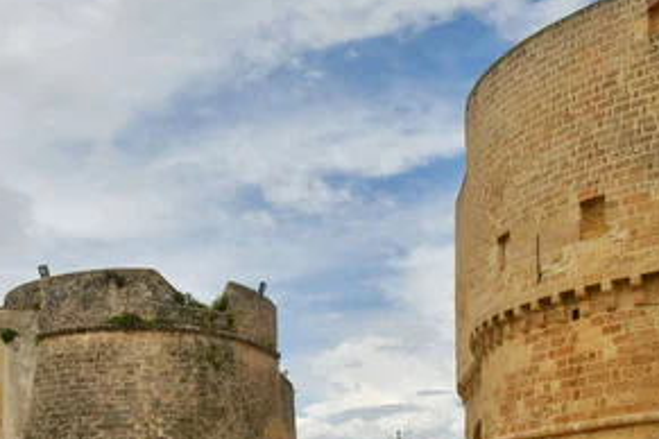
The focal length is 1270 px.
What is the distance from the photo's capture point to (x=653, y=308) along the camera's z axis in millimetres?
16042

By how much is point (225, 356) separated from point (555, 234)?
10336mm

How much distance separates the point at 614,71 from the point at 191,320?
1148 cm

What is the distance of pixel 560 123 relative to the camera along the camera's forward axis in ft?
58.6

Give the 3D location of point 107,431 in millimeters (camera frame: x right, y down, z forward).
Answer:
(-4291, 4093, 24378)

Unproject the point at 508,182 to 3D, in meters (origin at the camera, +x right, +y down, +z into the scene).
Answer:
(2.65, -0.55, 18.91)

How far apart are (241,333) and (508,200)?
939cm

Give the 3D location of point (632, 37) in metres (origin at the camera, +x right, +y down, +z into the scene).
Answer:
(4.04, -2.43, 17.06)

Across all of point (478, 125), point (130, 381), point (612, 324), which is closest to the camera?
point (612, 324)

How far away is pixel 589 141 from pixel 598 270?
1.85 m

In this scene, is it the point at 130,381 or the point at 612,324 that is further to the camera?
the point at 130,381

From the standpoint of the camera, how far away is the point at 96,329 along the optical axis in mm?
25163

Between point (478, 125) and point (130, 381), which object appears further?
point (130, 381)

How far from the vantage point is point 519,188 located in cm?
1853

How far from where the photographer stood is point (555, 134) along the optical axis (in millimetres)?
17929

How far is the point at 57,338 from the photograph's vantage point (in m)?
25.5

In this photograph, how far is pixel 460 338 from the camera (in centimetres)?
2538

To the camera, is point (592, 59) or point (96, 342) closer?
point (592, 59)

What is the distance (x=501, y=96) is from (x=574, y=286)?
149 inches

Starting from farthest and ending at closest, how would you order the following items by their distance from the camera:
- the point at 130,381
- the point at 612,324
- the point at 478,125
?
the point at 130,381, the point at 478,125, the point at 612,324

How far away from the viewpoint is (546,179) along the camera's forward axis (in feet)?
58.8

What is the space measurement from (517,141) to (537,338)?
3.03 meters

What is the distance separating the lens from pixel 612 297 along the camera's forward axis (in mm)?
16471
